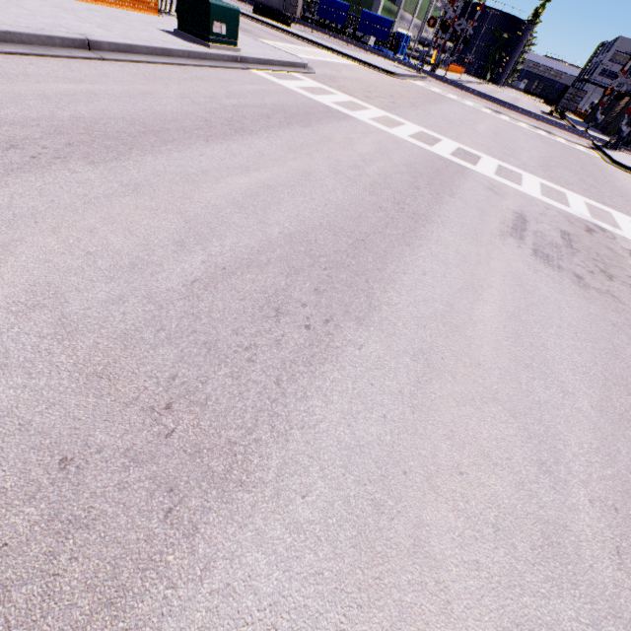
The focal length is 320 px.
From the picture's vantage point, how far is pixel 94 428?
1.82m

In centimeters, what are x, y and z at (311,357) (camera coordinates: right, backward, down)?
(-4, -261, 35)

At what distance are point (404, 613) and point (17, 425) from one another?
2.29 m

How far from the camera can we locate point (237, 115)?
6.67 m

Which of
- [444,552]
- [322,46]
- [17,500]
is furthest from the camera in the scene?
[322,46]

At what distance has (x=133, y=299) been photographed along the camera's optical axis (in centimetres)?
255

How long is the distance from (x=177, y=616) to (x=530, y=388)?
3222 mm

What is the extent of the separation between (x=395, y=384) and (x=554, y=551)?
4.65ft

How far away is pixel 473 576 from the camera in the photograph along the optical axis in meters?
1.80

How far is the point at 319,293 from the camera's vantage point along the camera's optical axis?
127 inches

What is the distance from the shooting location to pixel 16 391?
1.85 metres

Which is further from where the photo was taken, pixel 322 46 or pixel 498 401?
pixel 322 46

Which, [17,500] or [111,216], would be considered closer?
[17,500]

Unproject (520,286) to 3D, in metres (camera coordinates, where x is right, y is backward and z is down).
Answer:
(2.94, -4.54, -0.42)

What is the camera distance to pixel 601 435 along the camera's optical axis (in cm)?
286

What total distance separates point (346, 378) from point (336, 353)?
0.82 feet

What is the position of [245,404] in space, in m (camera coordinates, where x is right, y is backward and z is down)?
(-0.48, -2.17, 0.61)

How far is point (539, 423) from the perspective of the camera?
277 centimetres

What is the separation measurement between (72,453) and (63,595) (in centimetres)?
63

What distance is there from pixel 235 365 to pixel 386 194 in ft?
15.2

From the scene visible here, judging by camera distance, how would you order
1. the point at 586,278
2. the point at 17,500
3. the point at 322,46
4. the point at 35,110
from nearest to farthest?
the point at 17,500
the point at 35,110
the point at 586,278
the point at 322,46

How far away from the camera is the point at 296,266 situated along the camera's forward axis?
3447mm

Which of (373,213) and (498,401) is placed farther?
(373,213)
